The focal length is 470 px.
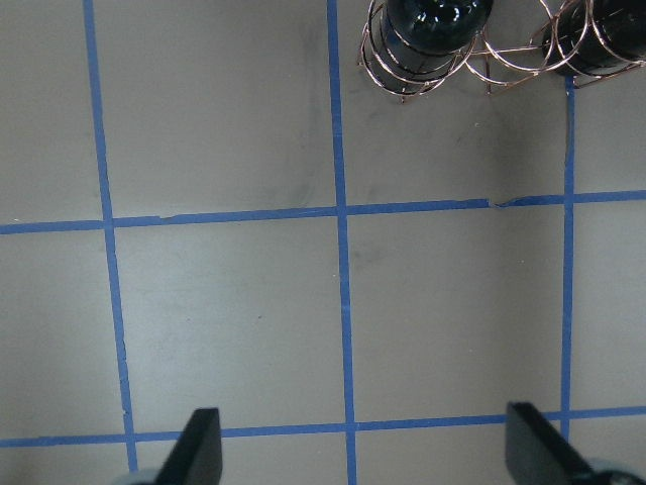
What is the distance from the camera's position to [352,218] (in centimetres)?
48.6

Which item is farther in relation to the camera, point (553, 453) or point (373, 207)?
point (373, 207)

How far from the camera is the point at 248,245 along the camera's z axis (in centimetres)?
48.9

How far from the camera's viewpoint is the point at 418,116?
47.3 centimetres

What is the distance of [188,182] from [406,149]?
227 mm

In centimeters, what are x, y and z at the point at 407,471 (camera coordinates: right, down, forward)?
(8.7, 25.9, 52.1)

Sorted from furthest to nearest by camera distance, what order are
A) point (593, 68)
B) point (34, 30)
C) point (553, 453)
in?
point (34, 30) → point (593, 68) → point (553, 453)

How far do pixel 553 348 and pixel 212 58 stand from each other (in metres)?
0.469

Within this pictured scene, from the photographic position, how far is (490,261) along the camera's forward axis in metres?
0.492

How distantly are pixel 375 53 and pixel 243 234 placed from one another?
0.228 metres

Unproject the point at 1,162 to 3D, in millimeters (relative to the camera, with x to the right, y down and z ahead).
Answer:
(-337, -79, 477)

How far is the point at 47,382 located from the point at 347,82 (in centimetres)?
45.4

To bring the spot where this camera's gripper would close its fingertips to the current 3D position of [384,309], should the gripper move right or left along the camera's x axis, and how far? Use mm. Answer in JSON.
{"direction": "right", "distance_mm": 48}

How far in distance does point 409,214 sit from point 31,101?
401mm

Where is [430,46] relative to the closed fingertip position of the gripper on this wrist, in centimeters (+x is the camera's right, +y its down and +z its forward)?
(5.9, -19.2, 16.1)

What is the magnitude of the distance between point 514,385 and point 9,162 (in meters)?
0.583

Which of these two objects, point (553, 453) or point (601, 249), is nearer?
point (553, 453)

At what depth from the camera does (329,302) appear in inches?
19.57

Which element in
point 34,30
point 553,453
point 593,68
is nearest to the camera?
point 553,453

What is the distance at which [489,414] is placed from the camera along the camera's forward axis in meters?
0.513

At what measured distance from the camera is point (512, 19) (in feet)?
1.512

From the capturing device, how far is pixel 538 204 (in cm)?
48.5

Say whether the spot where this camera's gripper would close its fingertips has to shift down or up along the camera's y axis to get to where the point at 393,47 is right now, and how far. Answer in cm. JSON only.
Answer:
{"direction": "up", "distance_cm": 20.8}

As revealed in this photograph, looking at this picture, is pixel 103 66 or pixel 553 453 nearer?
pixel 553 453

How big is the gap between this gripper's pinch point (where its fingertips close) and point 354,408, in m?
0.374

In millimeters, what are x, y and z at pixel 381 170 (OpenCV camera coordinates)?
(53, -71, 480)

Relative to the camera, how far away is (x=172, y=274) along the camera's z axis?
1.616ft
